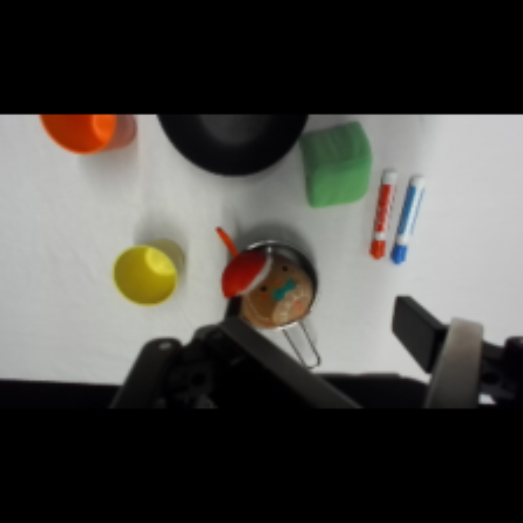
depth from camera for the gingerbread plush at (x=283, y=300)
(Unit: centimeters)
Around 37.1 cm.
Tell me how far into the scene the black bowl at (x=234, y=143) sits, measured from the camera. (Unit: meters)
Around 0.377 m.
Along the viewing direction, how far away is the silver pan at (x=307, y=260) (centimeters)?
Around 38.0 cm.
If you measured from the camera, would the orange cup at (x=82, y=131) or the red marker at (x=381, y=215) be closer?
The orange cup.
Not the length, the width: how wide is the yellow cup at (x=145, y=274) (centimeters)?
Around 9.2 cm.
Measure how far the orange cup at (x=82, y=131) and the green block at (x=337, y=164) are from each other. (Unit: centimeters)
Around 31.5 cm.
